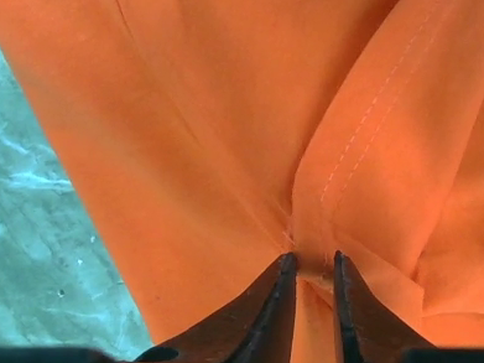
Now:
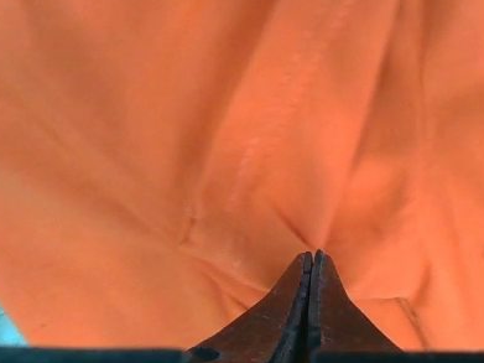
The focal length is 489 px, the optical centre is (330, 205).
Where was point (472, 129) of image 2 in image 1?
out of view
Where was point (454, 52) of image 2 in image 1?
out of view
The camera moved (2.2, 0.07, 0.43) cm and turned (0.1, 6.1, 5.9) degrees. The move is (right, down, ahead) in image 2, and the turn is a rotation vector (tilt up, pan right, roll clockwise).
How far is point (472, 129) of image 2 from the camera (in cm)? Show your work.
In image 1: out of view, so can't triangulate
Depth by eye ≈ 18.4 cm
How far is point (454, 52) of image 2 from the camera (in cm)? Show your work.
In image 1: out of view, so can't triangulate
Depth by eye ≈ 17.7 cm
